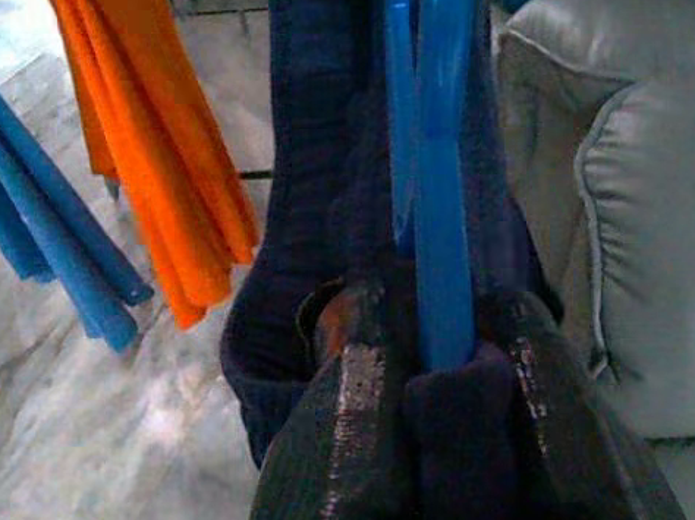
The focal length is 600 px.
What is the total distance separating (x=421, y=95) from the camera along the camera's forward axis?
0.076 m

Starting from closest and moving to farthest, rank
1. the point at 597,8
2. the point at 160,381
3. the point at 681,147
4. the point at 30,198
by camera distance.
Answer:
1. the point at 681,147
2. the point at 597,8
3. the point at 30,198
4. the point at 160,381

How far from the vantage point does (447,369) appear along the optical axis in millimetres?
64

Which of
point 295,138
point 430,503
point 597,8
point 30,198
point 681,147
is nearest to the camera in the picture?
point 430,503

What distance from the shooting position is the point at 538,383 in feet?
0.214

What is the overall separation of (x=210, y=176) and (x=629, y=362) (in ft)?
1.621

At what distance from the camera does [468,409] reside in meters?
0.062

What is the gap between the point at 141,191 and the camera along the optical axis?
64.4 centimetres

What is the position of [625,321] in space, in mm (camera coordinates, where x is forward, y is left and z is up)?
(370, -178, -40)

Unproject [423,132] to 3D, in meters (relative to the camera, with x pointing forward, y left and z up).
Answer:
(0.076, -0.010, 0.016)

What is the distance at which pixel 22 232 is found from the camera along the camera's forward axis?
69.7cm

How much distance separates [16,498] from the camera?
2.933 feet

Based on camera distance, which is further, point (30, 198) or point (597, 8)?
point (30, 198)

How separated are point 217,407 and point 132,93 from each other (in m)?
0.533

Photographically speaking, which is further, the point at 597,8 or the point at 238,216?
the point at 238,216

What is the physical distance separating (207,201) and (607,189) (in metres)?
0.466

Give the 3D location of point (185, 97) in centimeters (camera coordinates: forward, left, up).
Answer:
(65.1, 17.1, 17.2)

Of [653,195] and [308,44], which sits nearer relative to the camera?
[308,44]

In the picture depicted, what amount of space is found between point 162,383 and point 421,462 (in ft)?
3.286

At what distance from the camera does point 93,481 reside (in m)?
0.900

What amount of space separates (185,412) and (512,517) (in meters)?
0.964

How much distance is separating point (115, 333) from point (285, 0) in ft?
2.157

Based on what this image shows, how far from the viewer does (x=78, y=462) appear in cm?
92.1
